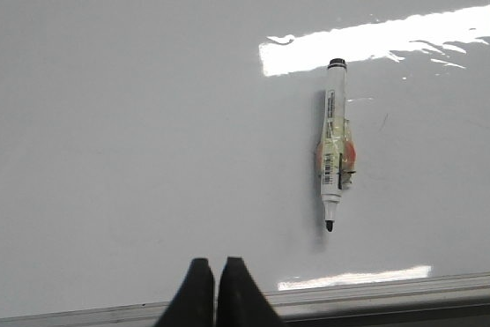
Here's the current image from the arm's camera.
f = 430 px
1. What's the minimum gripper opening that fits around the marker in centimetres? Number only.
1.7
2. Measure the marker for me, longest side. Report lengths in centimetres. Number only.
13.6
3. Checking: how far is the marker from my camera right now in centimetres? Number only.
33.1
